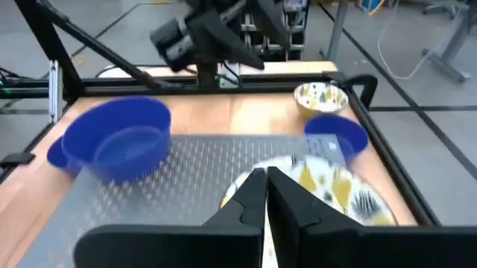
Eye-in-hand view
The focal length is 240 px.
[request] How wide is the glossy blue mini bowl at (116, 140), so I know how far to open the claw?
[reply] To fit around the glossy blue mini bowl at (116, 140), the fingers should spread 10.8 cm.
